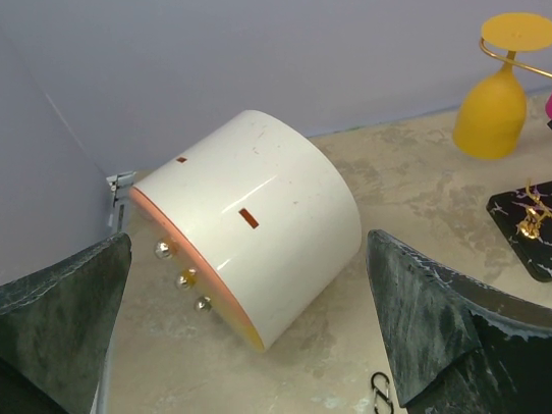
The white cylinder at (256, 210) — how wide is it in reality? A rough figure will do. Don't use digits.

Two hundred eighteen millimetres

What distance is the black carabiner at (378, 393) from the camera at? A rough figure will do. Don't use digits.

Four hundred seventy-five millimetres

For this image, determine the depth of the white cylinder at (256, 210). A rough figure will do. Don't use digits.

Three hundred eighty-one millimetres

